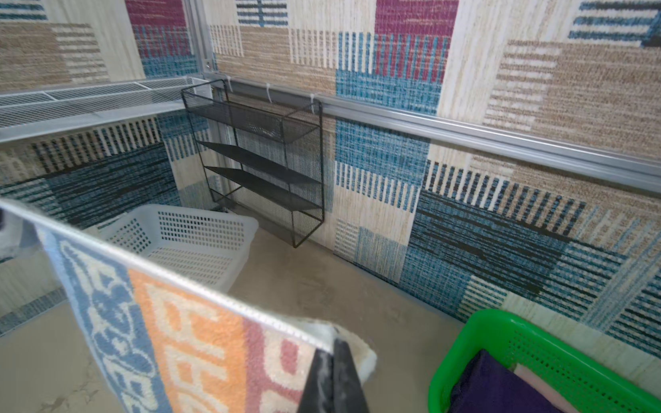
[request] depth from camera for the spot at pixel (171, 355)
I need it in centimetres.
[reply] About 13.8 cm from the camera.
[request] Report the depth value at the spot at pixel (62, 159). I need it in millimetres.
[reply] Depth: 584 mm.
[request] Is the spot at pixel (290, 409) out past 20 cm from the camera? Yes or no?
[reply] no
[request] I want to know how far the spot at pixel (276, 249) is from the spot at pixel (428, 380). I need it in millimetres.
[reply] approx 467 mm
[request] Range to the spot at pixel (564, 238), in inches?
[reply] About 17.4 in from the camera.
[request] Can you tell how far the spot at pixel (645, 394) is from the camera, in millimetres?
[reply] About 388 mm.
